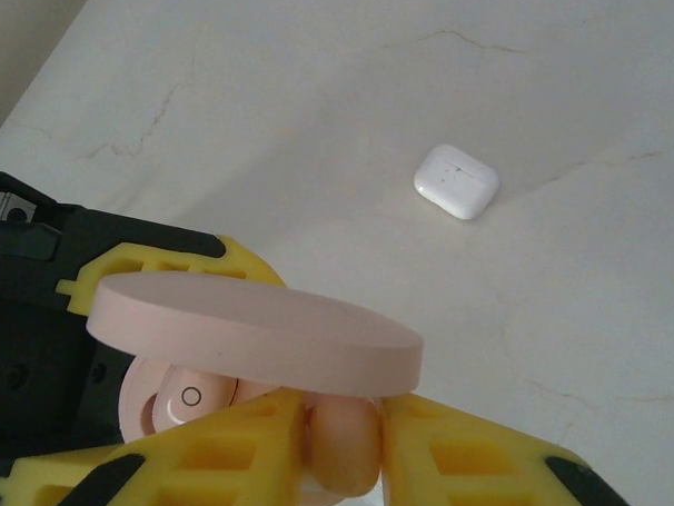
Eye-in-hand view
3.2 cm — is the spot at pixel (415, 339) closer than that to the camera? nope
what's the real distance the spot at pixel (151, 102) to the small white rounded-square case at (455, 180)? 33.0 cm
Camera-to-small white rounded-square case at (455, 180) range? 32.3 cm
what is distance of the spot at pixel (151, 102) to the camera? 45.6 cm
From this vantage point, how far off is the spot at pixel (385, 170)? 36.3 cm
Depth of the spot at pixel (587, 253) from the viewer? 30.7 cm
